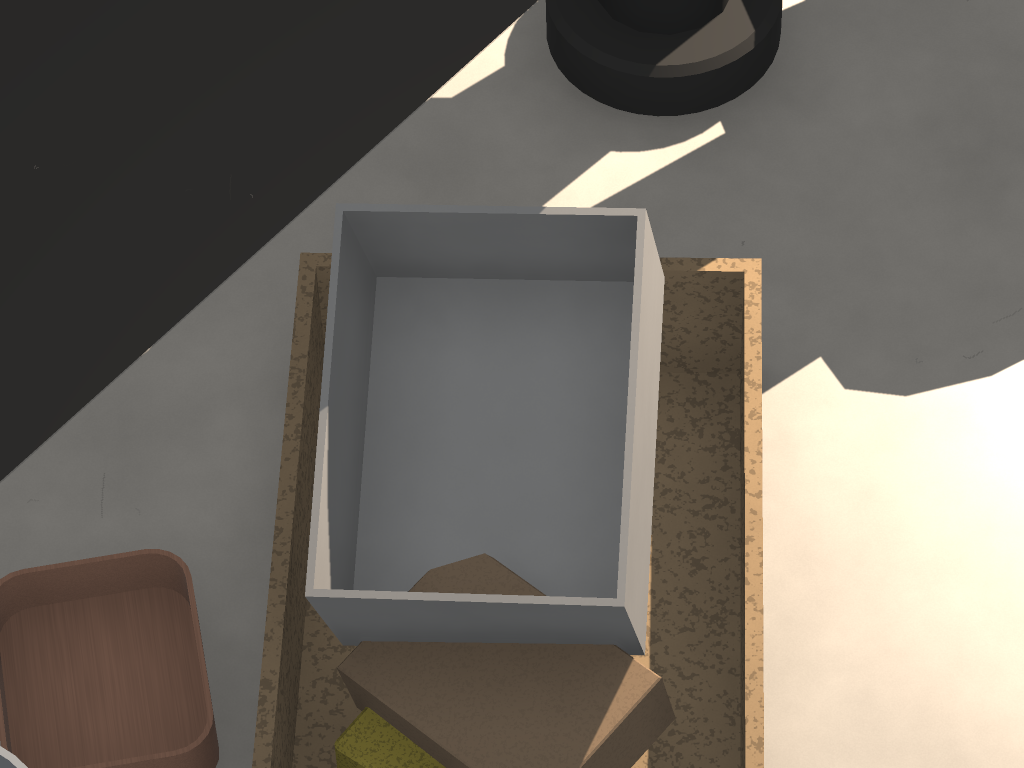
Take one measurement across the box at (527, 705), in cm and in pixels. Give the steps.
Real span ≈ 13.3 cm
Endpoints: (355, 703), (671, 707)
Apparent span = √((671 - 355)² + (707 - 703)²) = 316 px
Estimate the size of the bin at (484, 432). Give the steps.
Real span ≈ 17.5 cm
Endpoints: (474, 642), (496, 206)
Apparent span = √((496 - 474)² + (642 - 206)²) = 437 px
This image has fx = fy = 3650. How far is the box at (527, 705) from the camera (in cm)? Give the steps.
Distance from the camera = focal length · real span / apparent span = 3650 · 13.3 / 316 = 153.6 cm
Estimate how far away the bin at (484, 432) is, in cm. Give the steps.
Distance from the camera = focal length · real span / apparent span = 3650 · 17.5 / 437 = 146.2 cm
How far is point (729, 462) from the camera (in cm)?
160.1
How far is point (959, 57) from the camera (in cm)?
174.8
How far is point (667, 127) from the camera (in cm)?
172.5
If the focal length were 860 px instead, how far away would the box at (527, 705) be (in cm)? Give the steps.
Distance from the camera = focal length · real span / apparent span = 860 · 13.3 / 316 = 36.2 cm
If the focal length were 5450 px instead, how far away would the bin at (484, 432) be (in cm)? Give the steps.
Distance from the camera = focal length · real span / apparent span = 5450 · 17.5 / 437 = 218.2 cm
